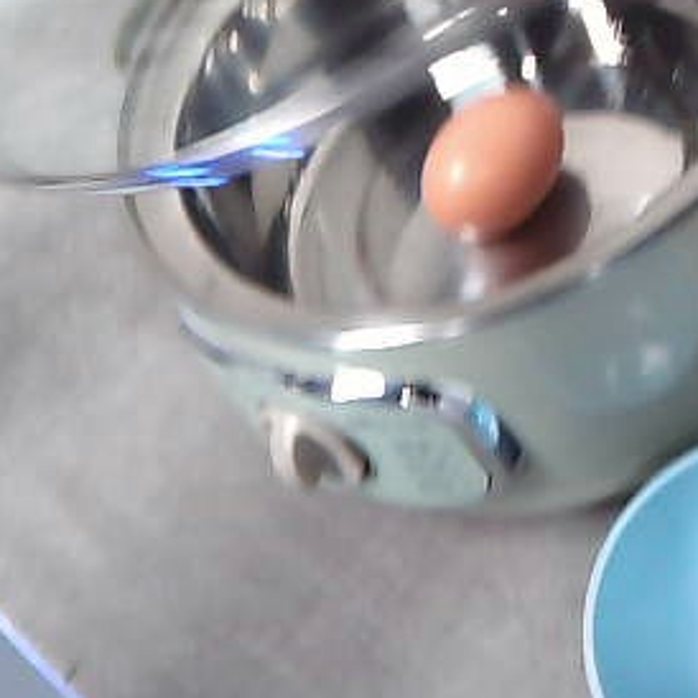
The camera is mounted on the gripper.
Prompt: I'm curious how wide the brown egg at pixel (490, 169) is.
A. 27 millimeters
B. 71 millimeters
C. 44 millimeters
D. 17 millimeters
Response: C

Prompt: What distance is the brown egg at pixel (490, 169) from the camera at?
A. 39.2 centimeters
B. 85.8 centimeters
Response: A

